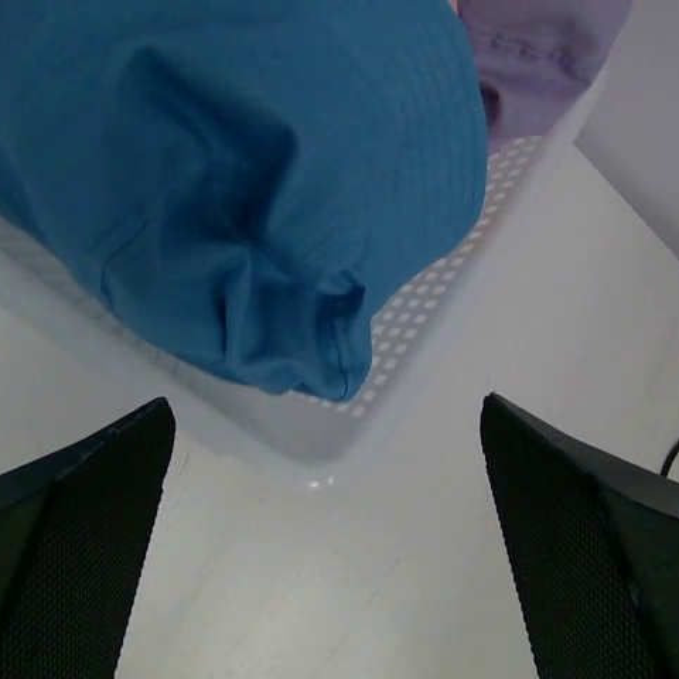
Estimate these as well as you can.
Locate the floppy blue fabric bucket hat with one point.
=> (228, 184)
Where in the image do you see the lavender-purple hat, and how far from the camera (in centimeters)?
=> (539, 57), 26.3 cm
